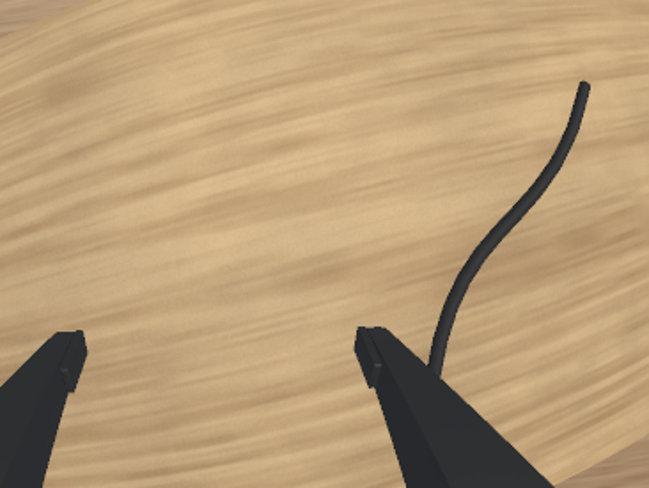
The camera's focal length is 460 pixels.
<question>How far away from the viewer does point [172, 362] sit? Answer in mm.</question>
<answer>Around 142 mm.</answer>
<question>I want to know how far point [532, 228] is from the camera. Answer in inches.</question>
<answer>Around 6.3 in.</answer>
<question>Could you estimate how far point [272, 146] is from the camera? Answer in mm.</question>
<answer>Around 153 mm.</answer>
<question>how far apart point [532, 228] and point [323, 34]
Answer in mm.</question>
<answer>Around 102 mm.</answer>
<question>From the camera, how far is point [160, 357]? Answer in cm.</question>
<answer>Around 14.1 cm.</answer>
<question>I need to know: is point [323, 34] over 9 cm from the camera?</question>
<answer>Yes.</answer>
